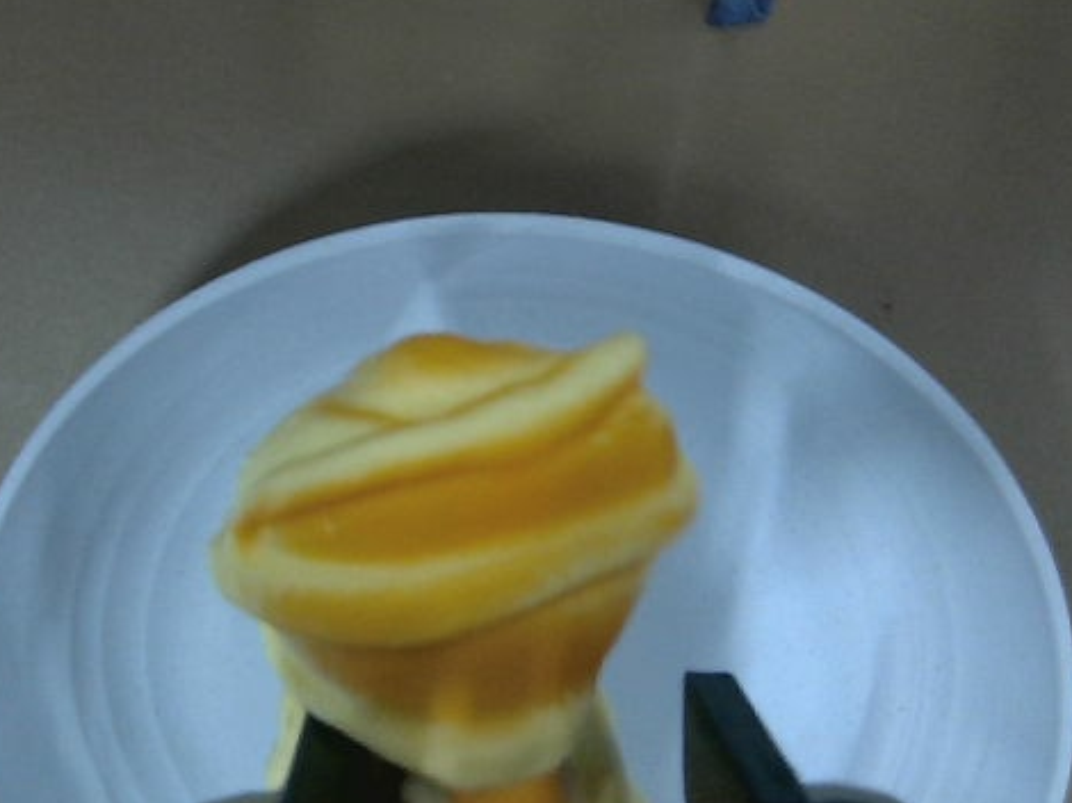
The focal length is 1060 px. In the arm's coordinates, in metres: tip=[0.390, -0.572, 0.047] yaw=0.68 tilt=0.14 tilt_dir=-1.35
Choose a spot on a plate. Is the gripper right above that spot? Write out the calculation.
Plate: pixel (863, 569)
Where the gripper would land: (522, 733)
Gap right in the picture ~ 0.065 m
Gap up in the picture ~ 0.005 m
Picture right, in the arm's axes = (cos(yaw), sin(yaw)) = (cos(0.68), sin(0.68)) = (0.778, 0.629)
Picture up, in the arm's axes = (-sin(yaw), cos(yaw)) = (-0.629, 0.778)
Move = gap right * picture right + gap up * picture up = 0.065 * (0.778, 0.629) + 0.005 * (-0.629, 0.778) = (0.047, 0.045) m
Goal = tip + move = (0.390, -0.572) + (0.047, 0.045) = (0.437, -0.527) m
Distance to move = sqrt(0.047**2 + 0.045**2) = 0.065 m
Lined up (within 0.02 m)? 0.065 >= 0.02, so no
